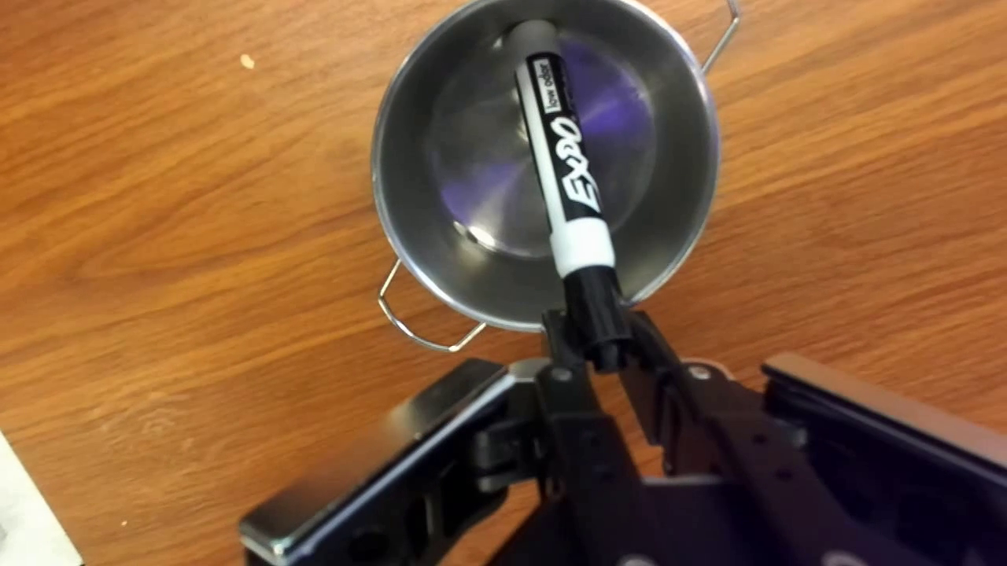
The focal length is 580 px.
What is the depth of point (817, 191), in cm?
22.8
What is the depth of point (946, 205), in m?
0.226
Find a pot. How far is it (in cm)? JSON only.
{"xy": [684, 158], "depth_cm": 19.3}
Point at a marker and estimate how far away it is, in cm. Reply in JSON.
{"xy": [566, 158], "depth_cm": 16.9}
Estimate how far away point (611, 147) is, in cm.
21.7
